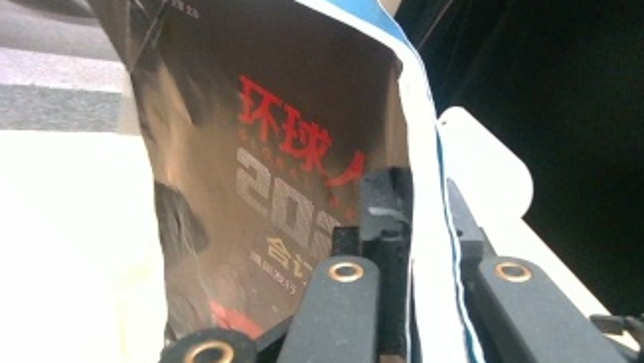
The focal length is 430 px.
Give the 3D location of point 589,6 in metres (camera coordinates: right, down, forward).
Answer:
(0.825, -0.540, 1.246)

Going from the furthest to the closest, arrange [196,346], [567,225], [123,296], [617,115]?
[567,225] > [617,115] > [123,296] > [196,346]

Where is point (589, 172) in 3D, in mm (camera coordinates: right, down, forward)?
(824, -27, 1250)

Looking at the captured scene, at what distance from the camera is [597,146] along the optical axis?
1.23 meters

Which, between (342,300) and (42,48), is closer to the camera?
(342,300)

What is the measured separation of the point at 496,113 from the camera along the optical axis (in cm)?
156.3

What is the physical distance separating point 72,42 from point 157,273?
1.59 meters

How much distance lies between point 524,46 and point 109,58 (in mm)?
1523

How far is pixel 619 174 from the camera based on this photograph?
1.18 meters

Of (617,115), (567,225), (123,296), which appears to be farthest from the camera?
(567,225)

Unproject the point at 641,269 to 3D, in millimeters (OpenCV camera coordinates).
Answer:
(903, 250, 1135)

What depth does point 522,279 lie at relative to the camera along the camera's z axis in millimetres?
68

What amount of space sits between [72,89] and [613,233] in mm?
1749

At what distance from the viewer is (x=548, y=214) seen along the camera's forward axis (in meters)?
1.37

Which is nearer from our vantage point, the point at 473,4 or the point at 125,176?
the point at 125,176

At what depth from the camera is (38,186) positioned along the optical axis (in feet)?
1.32

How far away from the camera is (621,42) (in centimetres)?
116.4

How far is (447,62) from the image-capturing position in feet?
5.48

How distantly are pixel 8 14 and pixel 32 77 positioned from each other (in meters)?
0.39

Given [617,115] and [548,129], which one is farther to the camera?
[548,129]

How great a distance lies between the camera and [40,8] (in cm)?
172.9

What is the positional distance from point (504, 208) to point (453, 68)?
1.38m

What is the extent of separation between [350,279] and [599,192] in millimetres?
1423
